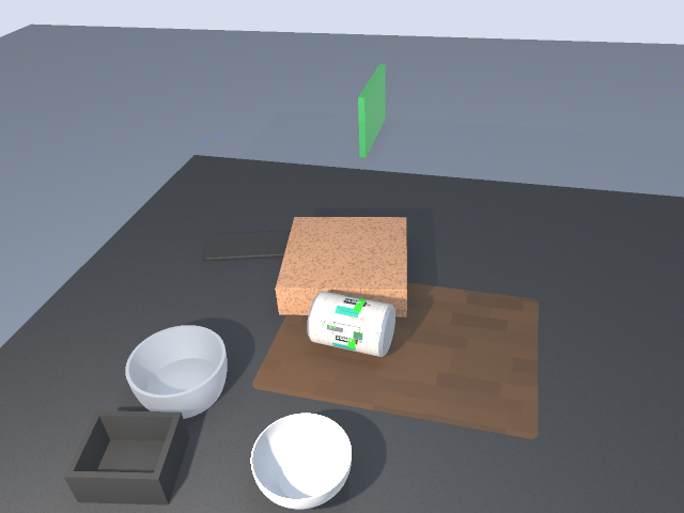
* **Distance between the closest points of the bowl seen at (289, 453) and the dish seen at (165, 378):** 10.3 cm
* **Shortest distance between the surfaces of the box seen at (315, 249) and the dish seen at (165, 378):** 11.9 cm
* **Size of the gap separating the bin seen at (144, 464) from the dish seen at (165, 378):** 1.6 cm
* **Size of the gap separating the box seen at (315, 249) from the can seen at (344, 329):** 0.7 cm
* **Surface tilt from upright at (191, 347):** 14°
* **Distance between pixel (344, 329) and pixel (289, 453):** 18.0 cm
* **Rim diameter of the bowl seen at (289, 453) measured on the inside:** 10.8 cm
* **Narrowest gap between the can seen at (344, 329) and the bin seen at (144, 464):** 20.2 cm
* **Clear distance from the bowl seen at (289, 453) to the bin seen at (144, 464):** 9.5 cm
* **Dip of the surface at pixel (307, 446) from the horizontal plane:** 38°
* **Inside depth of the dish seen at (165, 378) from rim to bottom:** 5.1 cm
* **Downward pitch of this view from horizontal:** 36°
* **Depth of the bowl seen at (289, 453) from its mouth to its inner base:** 4.3 cm
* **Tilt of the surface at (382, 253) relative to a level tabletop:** 0°
